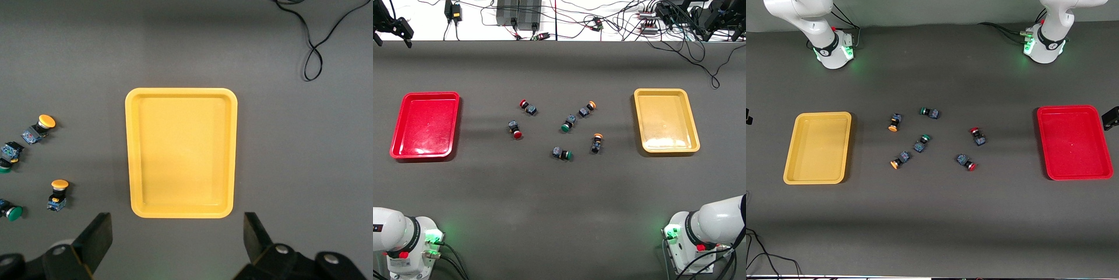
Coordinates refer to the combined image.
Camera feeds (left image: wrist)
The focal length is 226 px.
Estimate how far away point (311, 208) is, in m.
0.61
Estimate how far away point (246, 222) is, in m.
0.14
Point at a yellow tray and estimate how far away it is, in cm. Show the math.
Pixel: (180, 151)
Endpoints: (181, 88), (181, 217)
Span in the image = 217 − 88 = 129 px
Real span ≈ 33.1 cm
Depth = focal length × real span ÷ span in the image = 226 × 33.1 ÷ 129 = 58.0 cm
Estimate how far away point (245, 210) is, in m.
0.61
